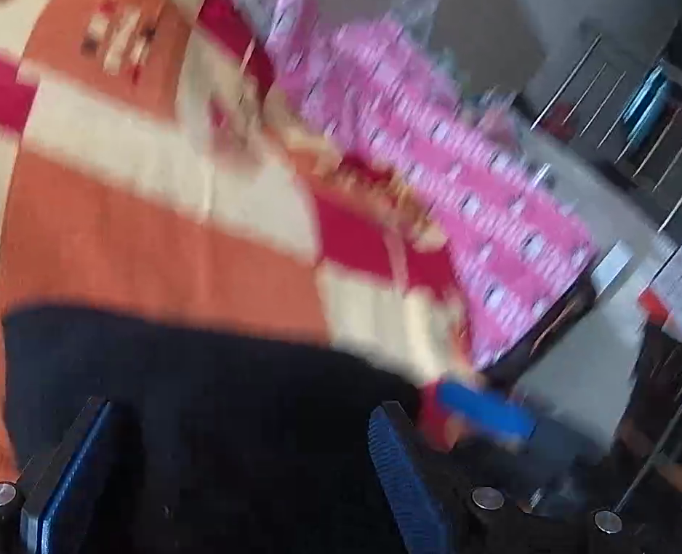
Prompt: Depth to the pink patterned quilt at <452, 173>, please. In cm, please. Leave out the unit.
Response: 109.8

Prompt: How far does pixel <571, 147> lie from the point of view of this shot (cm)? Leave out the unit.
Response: 216.0

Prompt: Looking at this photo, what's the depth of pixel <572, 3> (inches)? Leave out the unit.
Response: 73.7

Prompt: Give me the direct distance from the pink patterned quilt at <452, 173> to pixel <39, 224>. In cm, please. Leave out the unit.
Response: 103.9

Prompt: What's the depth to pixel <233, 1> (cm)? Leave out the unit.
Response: 80.8

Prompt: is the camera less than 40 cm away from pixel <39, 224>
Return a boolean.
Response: true

